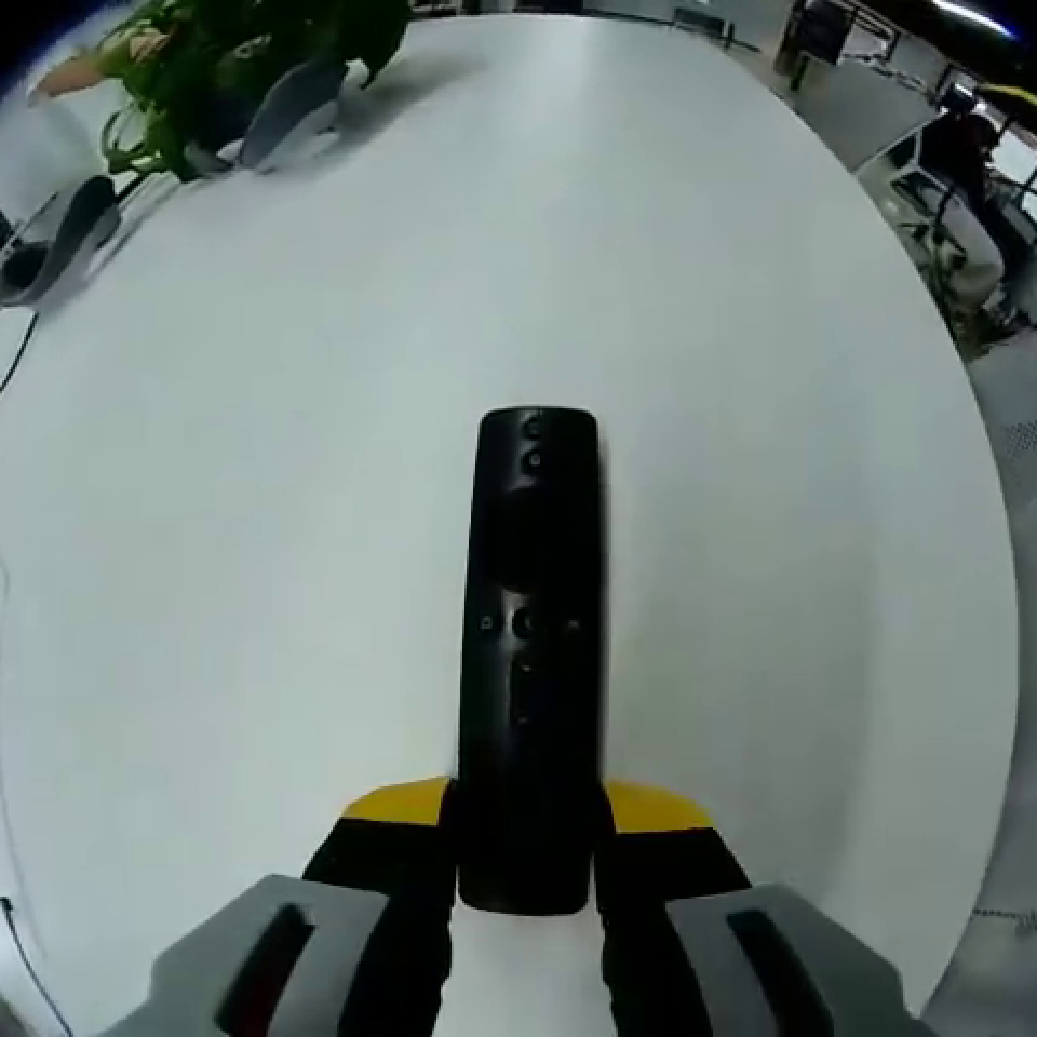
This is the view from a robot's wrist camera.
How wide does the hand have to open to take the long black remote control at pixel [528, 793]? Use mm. 35 mm
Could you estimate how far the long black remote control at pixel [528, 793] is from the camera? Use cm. 9.8 cm
